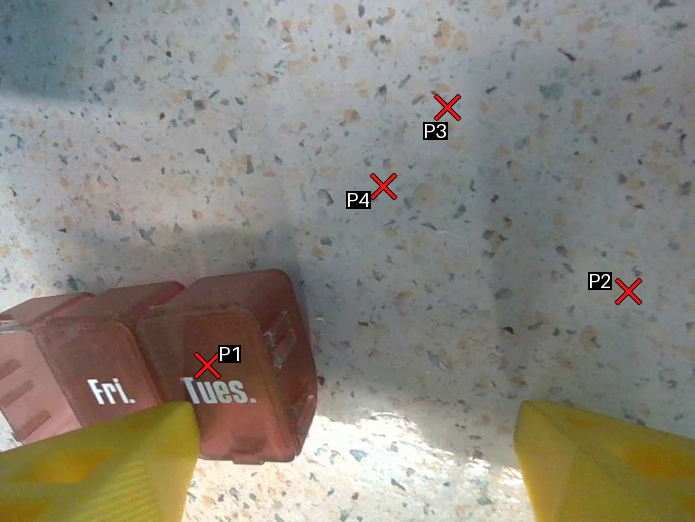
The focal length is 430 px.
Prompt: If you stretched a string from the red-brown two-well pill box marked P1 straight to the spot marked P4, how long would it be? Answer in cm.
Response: 5 cm

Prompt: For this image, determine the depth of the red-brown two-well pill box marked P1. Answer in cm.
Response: 9 cm

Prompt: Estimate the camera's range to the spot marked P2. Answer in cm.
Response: 9 cm

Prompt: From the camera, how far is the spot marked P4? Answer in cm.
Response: 10 cm

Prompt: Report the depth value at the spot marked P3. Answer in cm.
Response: 9 cm

